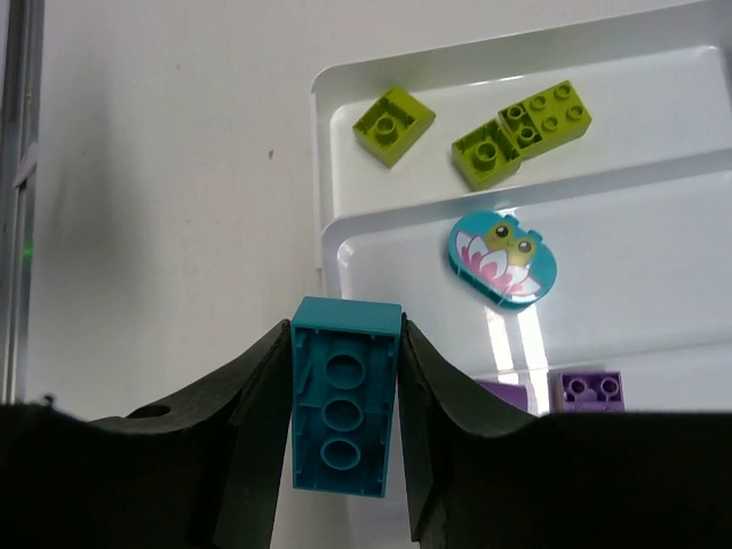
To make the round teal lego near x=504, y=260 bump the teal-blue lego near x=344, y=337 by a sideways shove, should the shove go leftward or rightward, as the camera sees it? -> leftward
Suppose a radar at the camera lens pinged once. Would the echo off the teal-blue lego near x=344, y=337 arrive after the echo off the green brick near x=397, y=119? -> no
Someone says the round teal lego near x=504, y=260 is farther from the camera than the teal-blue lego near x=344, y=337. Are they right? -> yes
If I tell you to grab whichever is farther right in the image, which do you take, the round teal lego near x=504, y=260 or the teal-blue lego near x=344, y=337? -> the round teal lego
